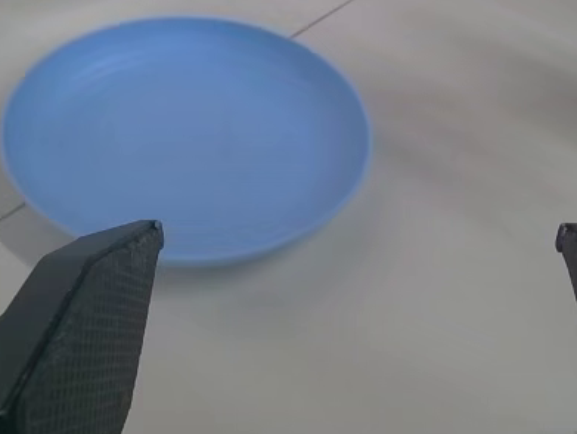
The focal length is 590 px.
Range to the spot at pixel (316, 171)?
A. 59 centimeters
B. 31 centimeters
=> B
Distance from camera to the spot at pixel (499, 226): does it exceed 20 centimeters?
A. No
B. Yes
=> B
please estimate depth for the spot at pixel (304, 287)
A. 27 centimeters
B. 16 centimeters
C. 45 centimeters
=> A
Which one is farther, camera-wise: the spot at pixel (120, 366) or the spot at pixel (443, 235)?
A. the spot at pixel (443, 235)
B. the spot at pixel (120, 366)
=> A
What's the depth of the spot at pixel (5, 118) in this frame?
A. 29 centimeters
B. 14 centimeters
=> A
